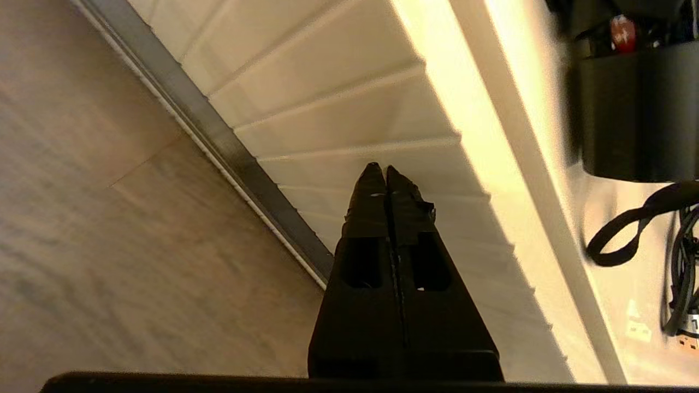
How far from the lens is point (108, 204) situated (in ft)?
1.296

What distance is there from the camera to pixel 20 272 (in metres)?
0.354

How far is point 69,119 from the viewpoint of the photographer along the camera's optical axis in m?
0.372

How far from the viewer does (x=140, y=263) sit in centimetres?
41.4

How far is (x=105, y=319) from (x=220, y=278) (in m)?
0.132

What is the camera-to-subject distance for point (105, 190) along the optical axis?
393 mm

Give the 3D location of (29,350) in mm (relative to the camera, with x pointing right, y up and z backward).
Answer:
(-331, -156, -360)

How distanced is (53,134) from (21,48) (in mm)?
86

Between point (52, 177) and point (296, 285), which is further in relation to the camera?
point (296, 285)

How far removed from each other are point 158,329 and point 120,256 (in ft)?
0.335

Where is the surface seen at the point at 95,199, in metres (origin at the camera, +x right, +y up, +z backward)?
(-0.284, -0.001, -0.387)

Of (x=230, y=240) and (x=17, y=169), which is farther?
(x=230, y=240)

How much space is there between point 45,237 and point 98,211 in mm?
52

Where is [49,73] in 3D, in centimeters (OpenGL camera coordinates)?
(-31.3, 13.0, -36.1)

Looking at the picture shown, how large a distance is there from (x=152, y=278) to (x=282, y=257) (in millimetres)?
170

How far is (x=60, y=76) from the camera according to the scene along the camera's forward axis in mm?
367

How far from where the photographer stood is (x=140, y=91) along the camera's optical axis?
0.409m

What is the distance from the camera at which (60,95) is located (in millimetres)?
367

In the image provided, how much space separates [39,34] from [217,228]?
273 mm

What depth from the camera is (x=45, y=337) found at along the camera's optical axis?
1.204 ft
